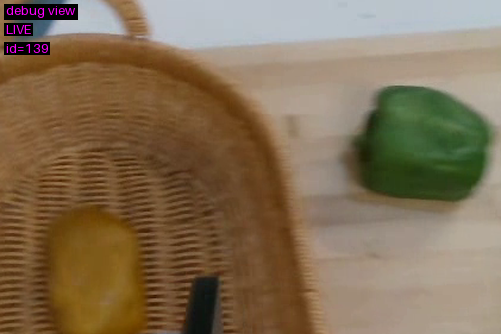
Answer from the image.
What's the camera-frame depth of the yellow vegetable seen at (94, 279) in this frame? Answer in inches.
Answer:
16.4 in
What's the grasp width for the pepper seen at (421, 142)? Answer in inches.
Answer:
3.4 in
